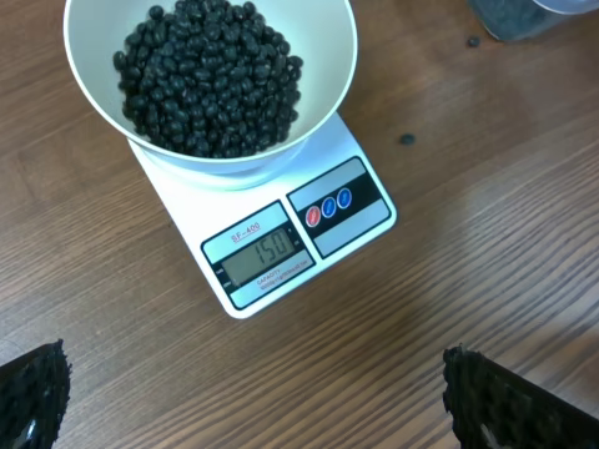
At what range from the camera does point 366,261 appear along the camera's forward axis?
0.328 metres

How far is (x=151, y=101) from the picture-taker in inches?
10.33

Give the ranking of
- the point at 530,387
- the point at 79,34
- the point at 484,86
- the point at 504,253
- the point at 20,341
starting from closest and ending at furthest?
the point at 530,387
the point at 79,34
the point at 20,341
the point at 504,253
the point at 484,86

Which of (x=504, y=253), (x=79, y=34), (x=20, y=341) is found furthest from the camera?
(x=504, y=253)

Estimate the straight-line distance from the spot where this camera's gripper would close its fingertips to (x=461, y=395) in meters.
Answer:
0.047

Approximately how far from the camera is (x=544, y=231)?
368 mm

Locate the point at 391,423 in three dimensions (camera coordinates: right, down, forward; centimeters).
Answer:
(6.8, 14.8, 30.5)

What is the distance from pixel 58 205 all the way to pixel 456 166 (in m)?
0.326

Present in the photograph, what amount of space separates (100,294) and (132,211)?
2.57 inches

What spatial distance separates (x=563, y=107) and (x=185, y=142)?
35.7 centimetres

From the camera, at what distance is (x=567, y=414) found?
2.71 inches

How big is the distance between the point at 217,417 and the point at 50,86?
0.927 ft

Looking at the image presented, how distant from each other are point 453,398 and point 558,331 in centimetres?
30.7

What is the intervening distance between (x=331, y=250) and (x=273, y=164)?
3.05 inches

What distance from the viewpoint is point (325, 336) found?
0.308 meters

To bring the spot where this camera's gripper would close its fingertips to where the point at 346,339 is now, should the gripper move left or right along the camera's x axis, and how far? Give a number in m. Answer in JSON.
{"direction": "right", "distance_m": 0.044}

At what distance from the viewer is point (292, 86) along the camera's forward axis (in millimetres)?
294

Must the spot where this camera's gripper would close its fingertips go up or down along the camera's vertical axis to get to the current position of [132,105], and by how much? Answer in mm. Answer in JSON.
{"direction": "up", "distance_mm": 112}

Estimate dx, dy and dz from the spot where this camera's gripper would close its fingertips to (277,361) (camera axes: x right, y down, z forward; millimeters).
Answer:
(-7, 67, 202)

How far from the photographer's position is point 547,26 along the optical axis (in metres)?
0.383

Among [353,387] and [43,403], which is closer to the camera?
[43,403]

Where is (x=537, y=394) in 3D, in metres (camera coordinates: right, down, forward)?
(0.042, 0.030, 0.075)

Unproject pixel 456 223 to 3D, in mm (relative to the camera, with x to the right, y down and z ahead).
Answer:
(131, 0, 351)

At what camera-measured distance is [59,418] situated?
8.8 cm

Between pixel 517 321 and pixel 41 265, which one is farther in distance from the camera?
pixel 517 321

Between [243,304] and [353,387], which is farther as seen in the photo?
[353,387]

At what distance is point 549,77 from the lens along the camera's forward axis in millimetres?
406
